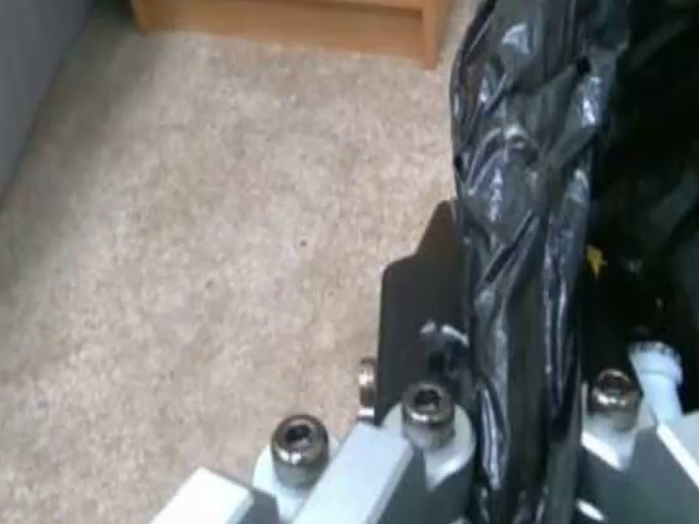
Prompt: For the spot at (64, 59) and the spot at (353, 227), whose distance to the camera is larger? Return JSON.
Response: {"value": "spot at (64, 59)"}

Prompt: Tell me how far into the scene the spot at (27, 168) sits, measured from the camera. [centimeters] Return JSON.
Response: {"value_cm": 66.0}

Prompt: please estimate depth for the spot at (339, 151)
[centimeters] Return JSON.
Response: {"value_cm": 63.2}

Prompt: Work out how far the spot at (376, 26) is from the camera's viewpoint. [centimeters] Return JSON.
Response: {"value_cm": 71.0}

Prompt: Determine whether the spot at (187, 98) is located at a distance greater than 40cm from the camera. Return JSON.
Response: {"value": true}

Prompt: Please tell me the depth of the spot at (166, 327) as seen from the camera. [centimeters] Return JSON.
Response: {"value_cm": 52.4}

